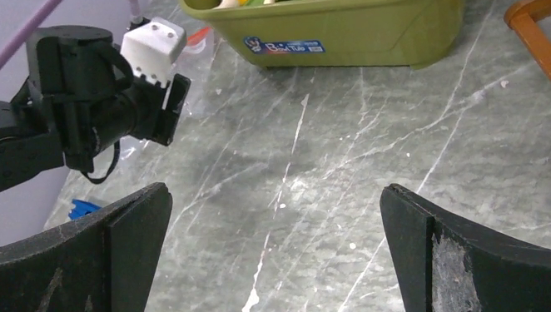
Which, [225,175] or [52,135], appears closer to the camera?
[52,135]

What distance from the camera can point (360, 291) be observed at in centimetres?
40.8

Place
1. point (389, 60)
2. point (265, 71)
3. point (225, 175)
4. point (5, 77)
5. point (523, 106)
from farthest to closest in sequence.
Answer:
1. point (5, 77)
2. point (265, 71)
3. point (225, 175)
4. point (389, 60)
5. point (523, 106)

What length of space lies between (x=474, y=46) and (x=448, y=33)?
0.06 meters

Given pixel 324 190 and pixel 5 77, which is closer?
pixel 324 190

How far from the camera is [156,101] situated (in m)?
0.44

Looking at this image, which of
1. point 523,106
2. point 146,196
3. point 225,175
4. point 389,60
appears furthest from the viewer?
point 225,175

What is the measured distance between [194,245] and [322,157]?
0.23 meters

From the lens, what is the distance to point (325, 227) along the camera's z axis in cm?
45.7

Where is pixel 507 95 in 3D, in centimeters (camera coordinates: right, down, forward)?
(27.3, -7.2, 41.2)

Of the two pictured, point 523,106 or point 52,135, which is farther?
point 523,106

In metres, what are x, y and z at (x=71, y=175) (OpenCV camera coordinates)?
(-0.418, 0.039, 0.753)

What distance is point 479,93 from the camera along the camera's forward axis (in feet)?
1.40

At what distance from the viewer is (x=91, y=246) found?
0.308 feet

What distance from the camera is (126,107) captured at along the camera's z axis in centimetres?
40.5

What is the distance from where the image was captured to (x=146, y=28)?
0.41 metres

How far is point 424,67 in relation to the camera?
474 millimetres

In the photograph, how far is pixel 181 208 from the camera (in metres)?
0.58

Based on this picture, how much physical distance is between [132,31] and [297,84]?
0.834ft

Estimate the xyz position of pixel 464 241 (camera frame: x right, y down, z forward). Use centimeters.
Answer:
(4.3, 2.0, 8.1)

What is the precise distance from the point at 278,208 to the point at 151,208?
37.2 cm

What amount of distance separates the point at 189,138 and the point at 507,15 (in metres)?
0.50

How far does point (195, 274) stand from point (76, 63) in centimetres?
32.3
